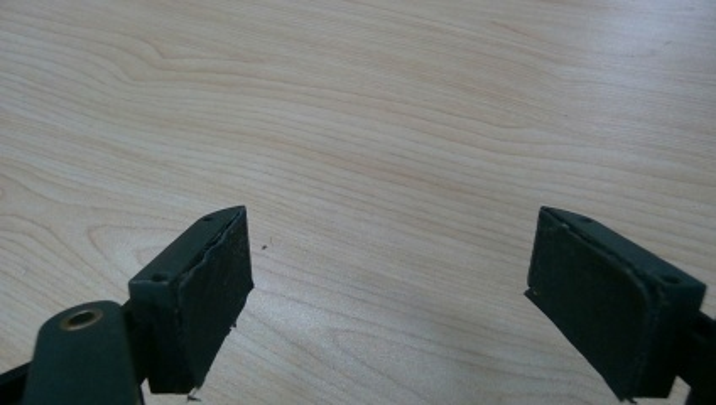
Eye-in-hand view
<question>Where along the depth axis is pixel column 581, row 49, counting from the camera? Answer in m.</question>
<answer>0.222 m</answer>
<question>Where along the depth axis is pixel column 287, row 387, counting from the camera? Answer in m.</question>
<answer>0.121 m</answer>
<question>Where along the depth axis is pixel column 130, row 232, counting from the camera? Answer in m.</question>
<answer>0.157 m</answer>
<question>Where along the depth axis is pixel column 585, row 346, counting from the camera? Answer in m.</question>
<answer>0.079 m</answer>
